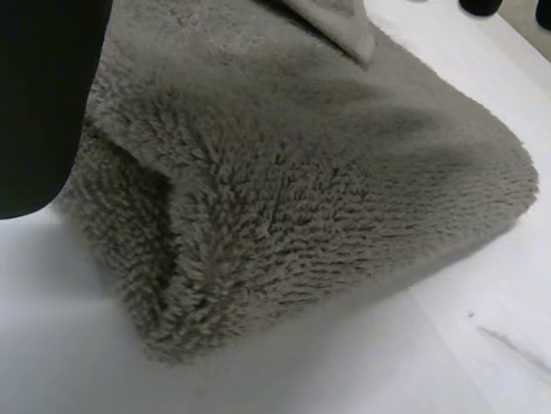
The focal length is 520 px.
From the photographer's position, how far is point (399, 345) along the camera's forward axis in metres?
0.164

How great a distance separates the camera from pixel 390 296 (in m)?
0.178

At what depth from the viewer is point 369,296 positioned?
0.568 ft

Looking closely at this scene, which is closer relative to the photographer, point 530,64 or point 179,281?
point 179,281

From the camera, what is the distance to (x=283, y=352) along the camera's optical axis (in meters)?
0.143

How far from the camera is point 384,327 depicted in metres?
0.167

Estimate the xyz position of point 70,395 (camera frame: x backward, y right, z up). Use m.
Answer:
(-0.116, -0.043, -0.040)

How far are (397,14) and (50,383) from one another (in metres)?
0.377

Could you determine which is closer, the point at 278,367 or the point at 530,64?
the point at 278,367

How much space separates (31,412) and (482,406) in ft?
0.427

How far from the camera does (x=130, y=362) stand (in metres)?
0.125

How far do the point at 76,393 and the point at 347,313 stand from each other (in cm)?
8.1

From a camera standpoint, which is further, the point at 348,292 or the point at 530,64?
the point at 530,64

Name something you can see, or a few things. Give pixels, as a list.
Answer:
- folded towel (291, 182)

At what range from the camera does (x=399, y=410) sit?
148mm

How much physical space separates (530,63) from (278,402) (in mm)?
557

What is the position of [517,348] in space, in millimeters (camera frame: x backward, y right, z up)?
(-192, 93, -55)

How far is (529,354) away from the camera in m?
0.193
